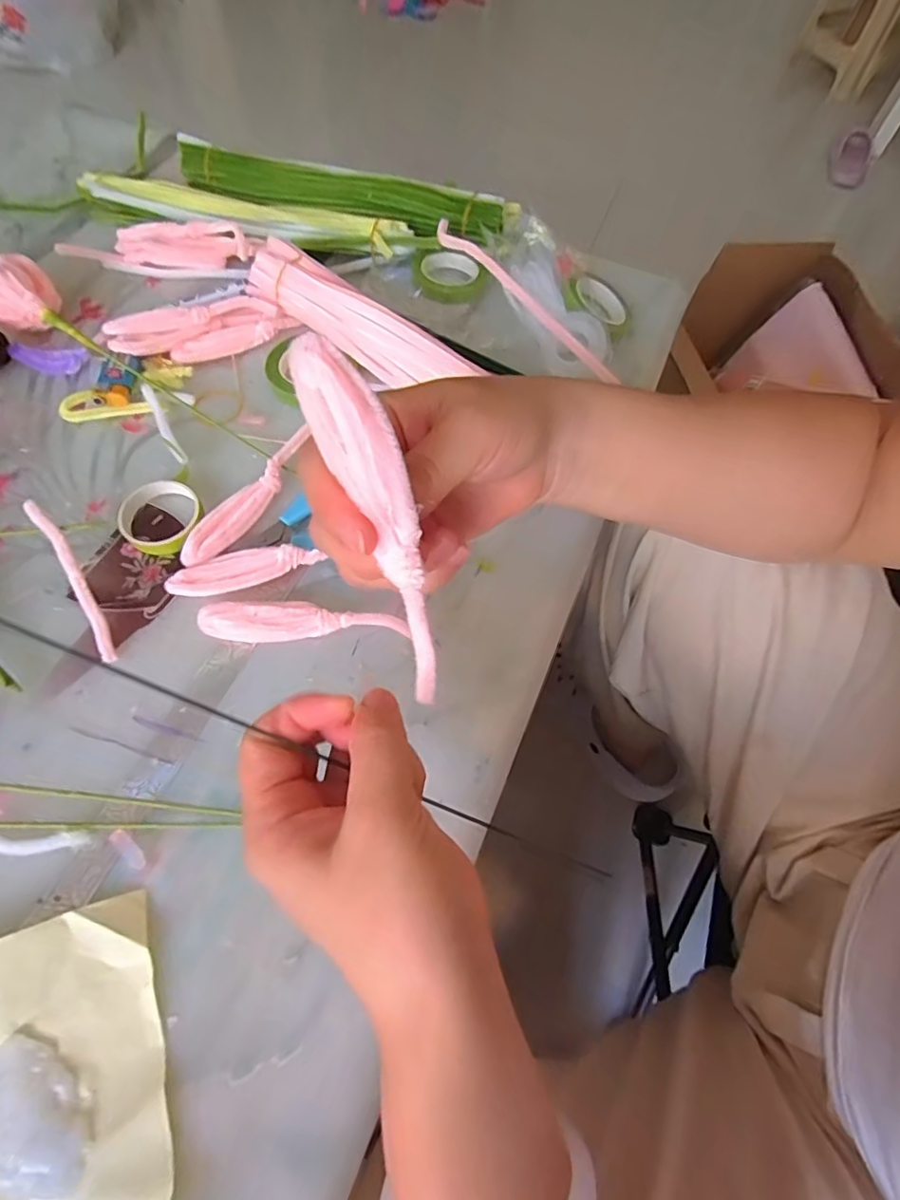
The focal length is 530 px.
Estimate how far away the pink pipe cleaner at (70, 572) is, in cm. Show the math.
Opposite edges: (30, 500), (115, 662)
True span ≈ 10.5 cm
Span in the image = √((115 - 30)² + (662 - 500)²) = 183 px
Depth = focal length · true span / span in the image = 530 · 10.5 / 183 = 30.4 cm
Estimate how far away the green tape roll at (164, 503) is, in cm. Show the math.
Opposite edges: (117, 516), (201, 516)
True span ≈ 5.5 cm
Span in the image = 201 - 117 = 84 px
Depth = focal length · true span / span in the image = 530 · 5.5 / 84 = 34.7 cm
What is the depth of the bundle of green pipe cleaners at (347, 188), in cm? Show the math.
Opposite edges: (180, 162), (504, 225)
True span ≈ 28.8 cm
Span in the image = √((504 - 180)² + (225 - 162)²) = 330 px
Depth = focal length · true span / span in the image = 530 · 28.8 / 330 = 46.3 cm
